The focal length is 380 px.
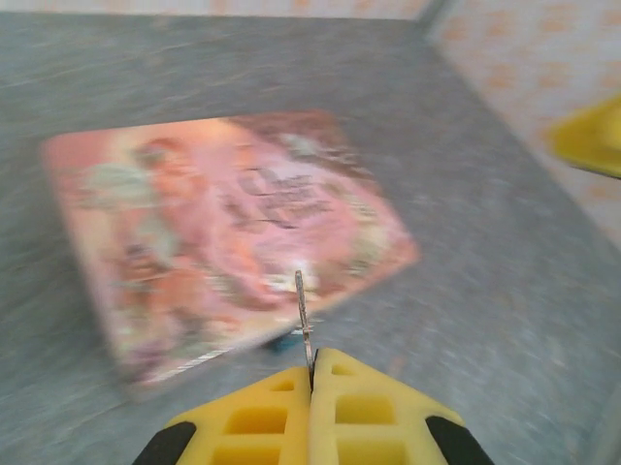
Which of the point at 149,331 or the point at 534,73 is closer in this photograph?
the point at 149,331

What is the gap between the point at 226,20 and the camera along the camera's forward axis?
21.25 inches

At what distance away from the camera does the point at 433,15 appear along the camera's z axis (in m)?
0.796

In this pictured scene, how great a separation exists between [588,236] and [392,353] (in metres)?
0.482

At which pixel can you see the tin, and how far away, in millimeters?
(223, 223), 269 millimeters

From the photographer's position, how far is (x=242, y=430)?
0.229ft

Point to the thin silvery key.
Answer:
(303, 315)

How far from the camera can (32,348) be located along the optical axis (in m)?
0.259

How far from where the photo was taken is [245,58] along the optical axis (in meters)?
0.513

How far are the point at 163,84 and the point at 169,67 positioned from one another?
3.3 centimetres

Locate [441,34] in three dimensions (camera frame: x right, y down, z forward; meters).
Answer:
(0.293, -0.431, 0.819)

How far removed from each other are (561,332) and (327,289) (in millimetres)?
383

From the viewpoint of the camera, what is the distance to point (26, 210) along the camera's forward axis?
30.3 cm

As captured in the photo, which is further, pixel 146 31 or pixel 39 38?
pixel 146 31

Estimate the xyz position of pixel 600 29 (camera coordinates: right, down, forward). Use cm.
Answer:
(47.8, -33.2, 61.6)

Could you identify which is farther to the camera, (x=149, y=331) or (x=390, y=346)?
(x=390, y=346)

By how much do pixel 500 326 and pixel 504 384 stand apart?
2.66 inches

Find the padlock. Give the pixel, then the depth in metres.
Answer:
(286, 341), 0.332 metres

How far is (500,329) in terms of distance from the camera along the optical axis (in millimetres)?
443

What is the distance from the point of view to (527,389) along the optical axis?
0.413m
